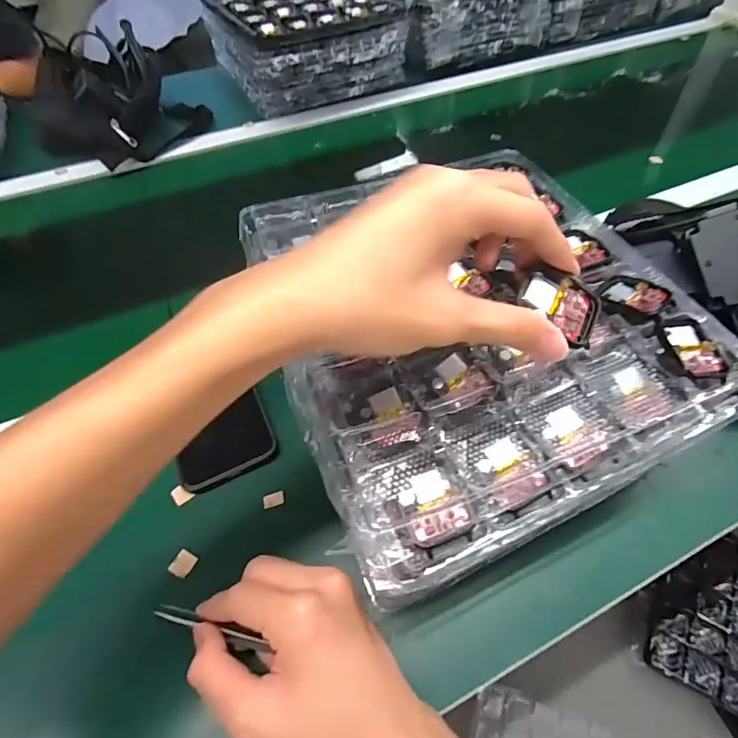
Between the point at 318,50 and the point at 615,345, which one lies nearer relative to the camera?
the point at 615,345

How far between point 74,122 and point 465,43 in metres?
0.65

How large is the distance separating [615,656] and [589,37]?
1.26m

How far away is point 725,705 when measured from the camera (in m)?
0.77

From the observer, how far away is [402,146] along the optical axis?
2.859 feet

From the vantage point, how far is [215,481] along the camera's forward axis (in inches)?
14.28

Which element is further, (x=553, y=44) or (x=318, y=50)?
(x=553, y=44)

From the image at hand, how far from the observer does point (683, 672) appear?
79.7 cm

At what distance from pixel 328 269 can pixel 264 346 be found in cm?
4.0

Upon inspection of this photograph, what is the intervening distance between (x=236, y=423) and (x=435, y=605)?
0.20m

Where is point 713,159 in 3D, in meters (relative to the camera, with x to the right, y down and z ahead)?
(0.900, -0.549, 1.074)

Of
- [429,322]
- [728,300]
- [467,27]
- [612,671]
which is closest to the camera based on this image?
[429,322]

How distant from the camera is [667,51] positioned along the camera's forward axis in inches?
37.70

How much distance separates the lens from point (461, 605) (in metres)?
0.31

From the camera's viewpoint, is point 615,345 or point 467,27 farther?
point 467,27

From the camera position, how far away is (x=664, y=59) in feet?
3.17

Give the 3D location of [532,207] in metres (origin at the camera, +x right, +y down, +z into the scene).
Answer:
(0.075, -0.075, 0.195)

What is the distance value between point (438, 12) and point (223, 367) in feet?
2.75

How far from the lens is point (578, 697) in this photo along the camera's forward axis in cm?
82.1

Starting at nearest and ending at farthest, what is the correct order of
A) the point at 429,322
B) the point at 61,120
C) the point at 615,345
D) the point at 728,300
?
1. the point at 429,322
2. the point at 615,345
3. the point at 728,300
4. the point at 61,120

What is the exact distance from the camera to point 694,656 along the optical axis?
2.659 ft

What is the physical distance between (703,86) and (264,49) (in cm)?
108.2

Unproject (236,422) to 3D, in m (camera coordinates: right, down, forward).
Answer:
(-0.109, 0.043, 0.375)
